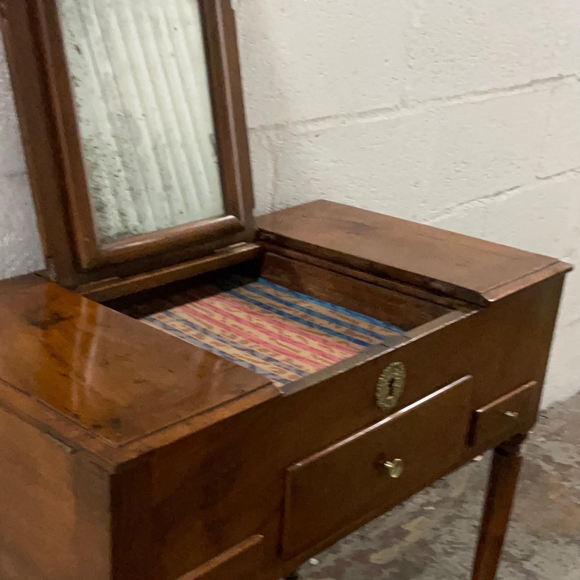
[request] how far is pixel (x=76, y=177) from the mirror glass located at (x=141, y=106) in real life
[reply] 0.12 m
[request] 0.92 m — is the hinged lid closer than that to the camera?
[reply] no
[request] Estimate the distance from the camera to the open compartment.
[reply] 1.43 m
